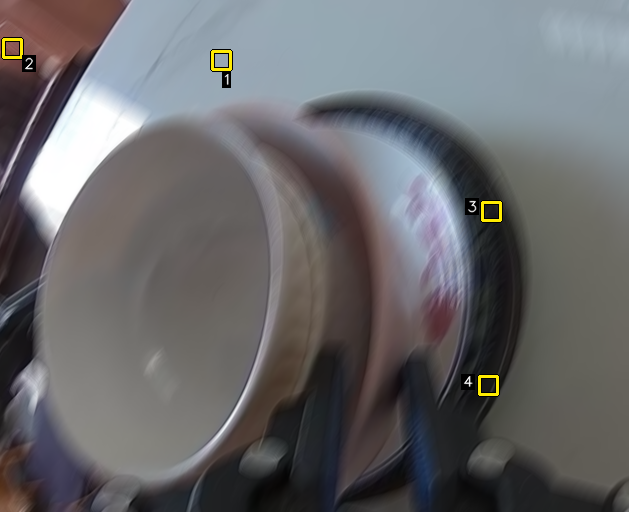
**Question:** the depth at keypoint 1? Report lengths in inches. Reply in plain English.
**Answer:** About 14.6 inches from the camera.

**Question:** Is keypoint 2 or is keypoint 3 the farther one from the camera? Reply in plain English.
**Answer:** Farther: keypoint 2

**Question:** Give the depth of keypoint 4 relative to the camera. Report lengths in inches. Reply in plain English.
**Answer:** About 6.3 inches from the camera.

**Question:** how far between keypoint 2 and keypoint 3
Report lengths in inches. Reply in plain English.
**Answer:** roughly 100.5 inches

